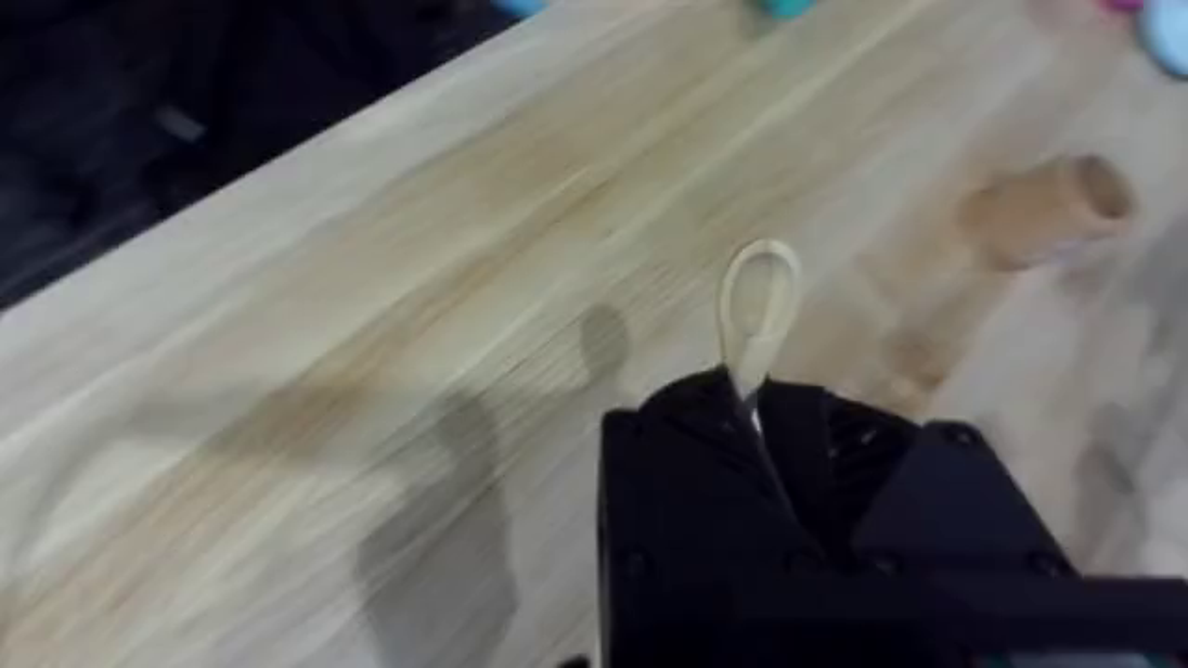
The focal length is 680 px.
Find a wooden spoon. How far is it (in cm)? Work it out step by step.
Location: (760, 305)
Edge pixels: (718, 301), (787, 332)
Size in the image = √((787 - 718)² + (332 - 301)²) = 76 px
Actual size ≈ 2.2 cm
Depth = focal length · actual size / size in the image = 680 · 2.2 / 76 = 19.7 cm
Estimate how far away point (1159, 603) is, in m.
0.102
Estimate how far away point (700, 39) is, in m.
0.409
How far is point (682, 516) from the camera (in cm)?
13.5
